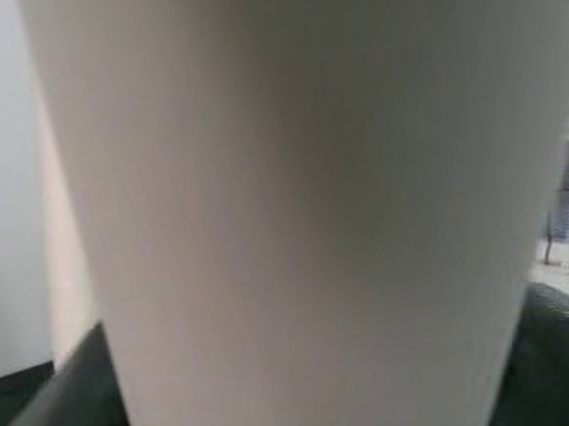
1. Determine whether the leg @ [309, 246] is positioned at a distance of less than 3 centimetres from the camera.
No
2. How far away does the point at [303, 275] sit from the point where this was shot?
5.1 centimetres
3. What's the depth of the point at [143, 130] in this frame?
4.9 centimetres
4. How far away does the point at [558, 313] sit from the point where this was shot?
7.1 centimetres
